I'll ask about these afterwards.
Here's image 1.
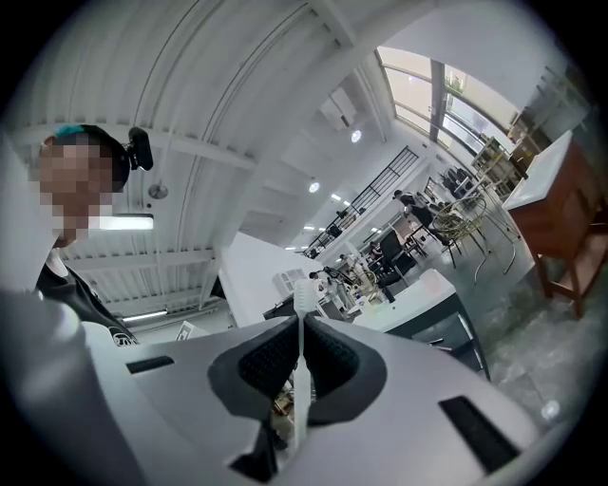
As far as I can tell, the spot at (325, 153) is 5.6 metres from the camera.
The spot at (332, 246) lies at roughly 7.2 metres from the camera.
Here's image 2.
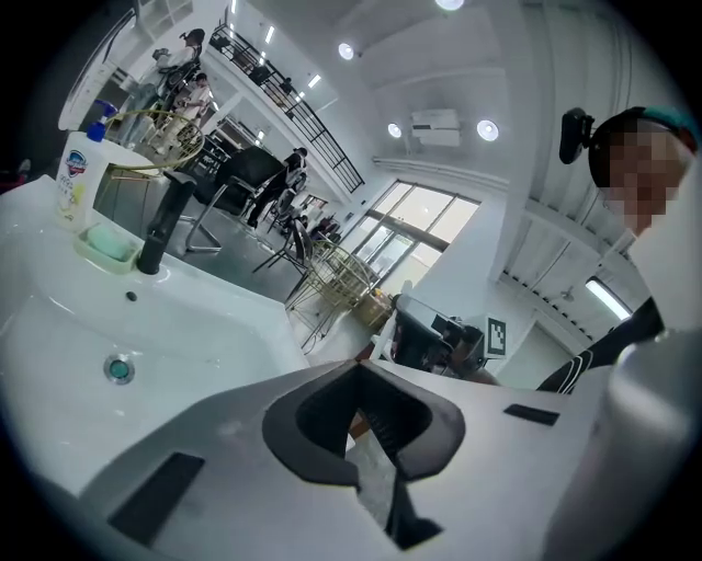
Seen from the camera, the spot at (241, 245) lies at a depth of 1.8 metres.
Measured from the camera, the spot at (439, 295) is 3.3 metres away.
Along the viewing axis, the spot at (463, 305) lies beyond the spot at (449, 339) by 2.7 metres.
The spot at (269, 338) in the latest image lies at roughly 0.3 metres from the camera.
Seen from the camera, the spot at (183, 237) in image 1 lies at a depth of 1.9 metres.
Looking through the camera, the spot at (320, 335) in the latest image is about 1.5 metres away.
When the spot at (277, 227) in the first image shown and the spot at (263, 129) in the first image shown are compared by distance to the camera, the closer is the spot at (263, 129) in the first image shown.
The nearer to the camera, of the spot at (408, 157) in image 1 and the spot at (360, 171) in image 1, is the spot at (408, 157) in image 1.
